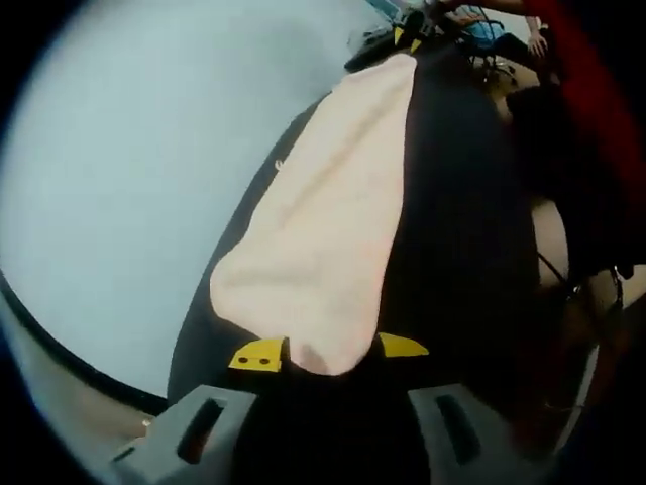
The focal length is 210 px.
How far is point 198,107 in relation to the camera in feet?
1.754

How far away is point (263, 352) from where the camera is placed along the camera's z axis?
9.5 centimetres

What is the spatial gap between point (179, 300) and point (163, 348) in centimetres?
17.5

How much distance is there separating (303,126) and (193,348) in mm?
643

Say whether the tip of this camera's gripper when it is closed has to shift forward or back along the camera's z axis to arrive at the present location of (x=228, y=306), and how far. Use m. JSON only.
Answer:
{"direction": "forward", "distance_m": 0.170}

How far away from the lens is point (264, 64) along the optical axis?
2.255ft

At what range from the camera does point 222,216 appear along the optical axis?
63.0 centimetres

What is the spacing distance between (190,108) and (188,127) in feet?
0.266

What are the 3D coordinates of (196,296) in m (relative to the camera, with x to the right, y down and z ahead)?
(-0.384, 0.156, 0.530)

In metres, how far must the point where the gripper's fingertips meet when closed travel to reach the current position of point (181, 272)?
0.599

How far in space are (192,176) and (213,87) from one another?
37.1 centimetres

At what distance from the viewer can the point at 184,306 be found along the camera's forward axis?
20.87 inches

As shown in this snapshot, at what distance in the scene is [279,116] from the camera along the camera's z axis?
76.4 cm

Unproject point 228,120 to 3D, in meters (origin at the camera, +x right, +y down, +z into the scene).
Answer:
(-0.355, -0.440, 0.620)

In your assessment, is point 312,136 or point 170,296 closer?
point 312,136

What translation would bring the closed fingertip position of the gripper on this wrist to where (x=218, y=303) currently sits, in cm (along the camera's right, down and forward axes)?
(-18.4, 5.3, 19.9)

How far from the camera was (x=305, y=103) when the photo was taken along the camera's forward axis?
85.3 centimetres

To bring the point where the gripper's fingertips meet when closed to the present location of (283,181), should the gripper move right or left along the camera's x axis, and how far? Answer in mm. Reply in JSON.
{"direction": "left", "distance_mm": 80}

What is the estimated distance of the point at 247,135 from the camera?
2.221ft

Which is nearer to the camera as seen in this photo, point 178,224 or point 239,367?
point 239,367

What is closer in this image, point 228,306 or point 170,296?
point 228,306

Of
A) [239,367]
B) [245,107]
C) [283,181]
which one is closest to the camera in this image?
[239,367]

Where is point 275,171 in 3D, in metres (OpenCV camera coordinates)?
(-0.128, -0.176, 0.494)

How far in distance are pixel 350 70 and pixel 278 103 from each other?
731 mm

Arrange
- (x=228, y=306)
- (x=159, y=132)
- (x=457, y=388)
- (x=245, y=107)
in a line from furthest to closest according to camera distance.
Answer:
(x=245, y=107) → (x=159, y=132) → (x=228, y=306) → (x=457, y=388)

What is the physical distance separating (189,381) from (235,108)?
0.858 meters

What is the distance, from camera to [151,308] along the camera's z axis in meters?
0.454
